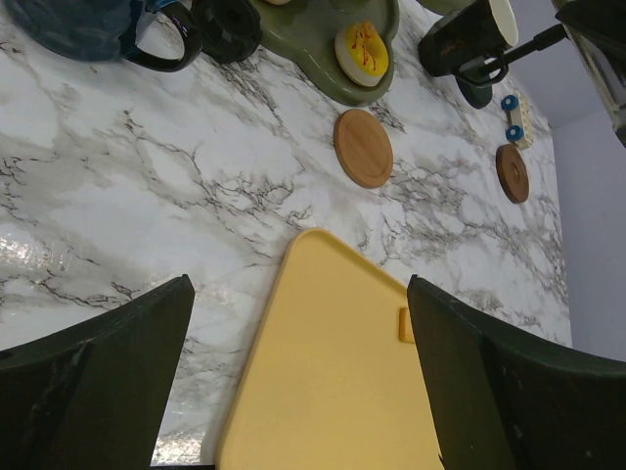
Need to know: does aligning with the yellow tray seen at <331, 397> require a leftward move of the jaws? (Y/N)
N

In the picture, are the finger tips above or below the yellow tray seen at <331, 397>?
Above

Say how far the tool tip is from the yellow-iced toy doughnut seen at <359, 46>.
About 34.5cm

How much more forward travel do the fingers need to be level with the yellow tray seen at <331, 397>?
About 2.8cm

